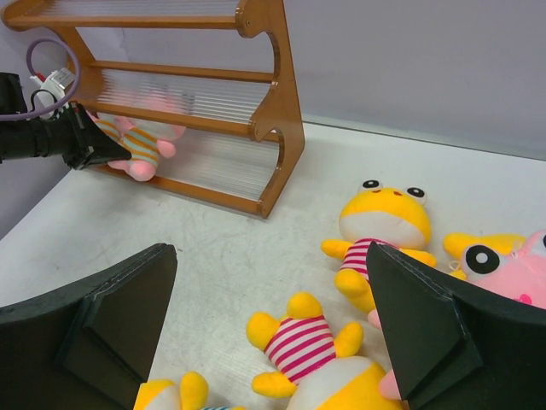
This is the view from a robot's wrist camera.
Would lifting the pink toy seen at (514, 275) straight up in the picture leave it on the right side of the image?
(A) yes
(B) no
(A)
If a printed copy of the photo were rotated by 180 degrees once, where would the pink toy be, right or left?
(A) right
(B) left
(B)
